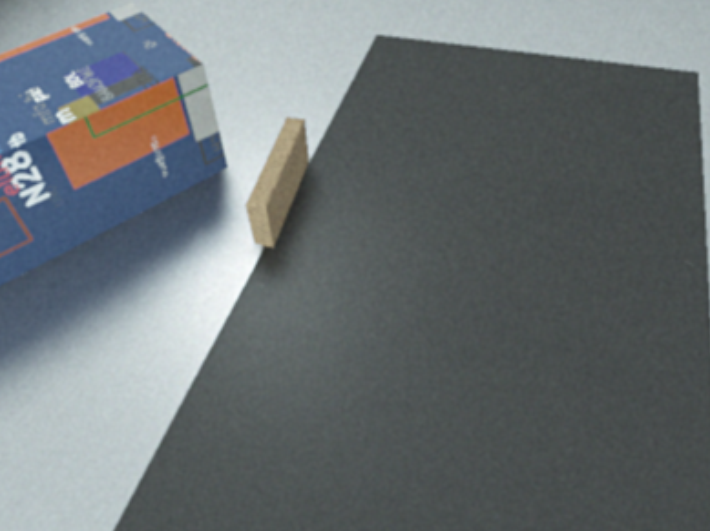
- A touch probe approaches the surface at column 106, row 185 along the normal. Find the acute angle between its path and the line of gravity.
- 90°
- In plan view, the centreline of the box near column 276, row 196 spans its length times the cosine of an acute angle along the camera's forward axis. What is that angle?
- 15°
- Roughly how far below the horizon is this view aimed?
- 51°
